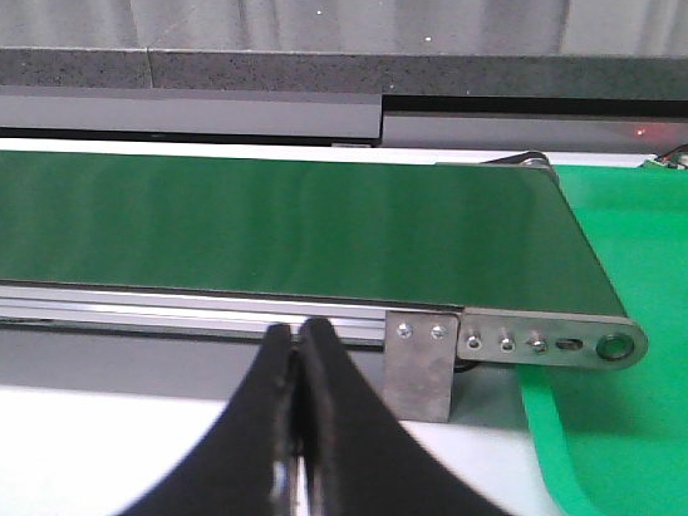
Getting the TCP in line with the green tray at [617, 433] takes 0.155 m to the right and 0.144 m down.
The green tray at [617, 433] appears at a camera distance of 0.306 m.
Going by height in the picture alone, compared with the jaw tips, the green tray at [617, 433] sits lower.
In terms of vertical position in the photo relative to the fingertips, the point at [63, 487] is further down.
